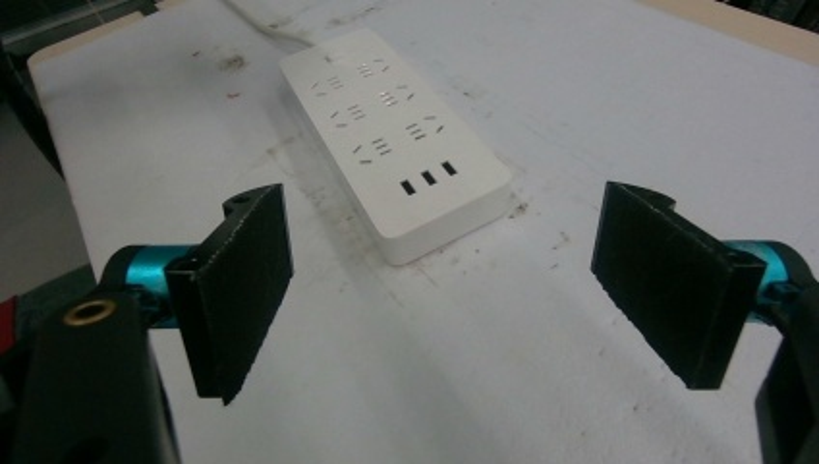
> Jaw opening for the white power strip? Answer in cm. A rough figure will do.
9
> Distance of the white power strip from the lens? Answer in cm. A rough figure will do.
25
